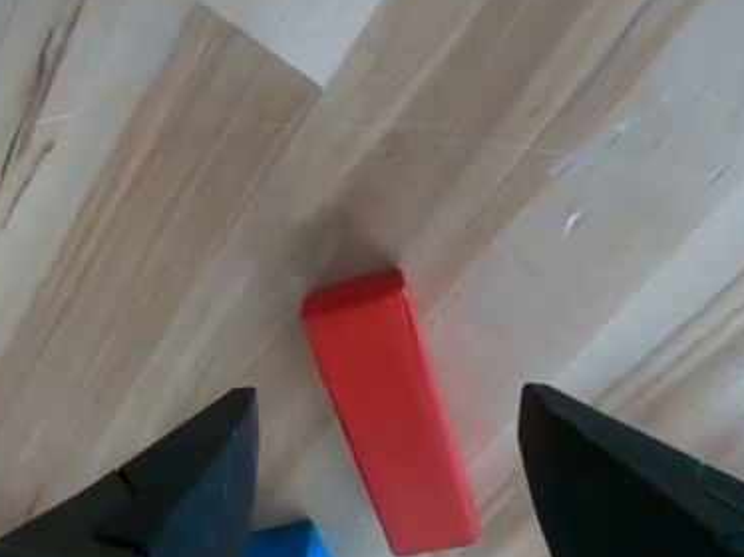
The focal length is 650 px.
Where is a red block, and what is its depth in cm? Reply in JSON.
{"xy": [359, 313], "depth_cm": 14.4}
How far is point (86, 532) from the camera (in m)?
0.060
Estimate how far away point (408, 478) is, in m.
0.162
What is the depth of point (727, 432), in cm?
17.4
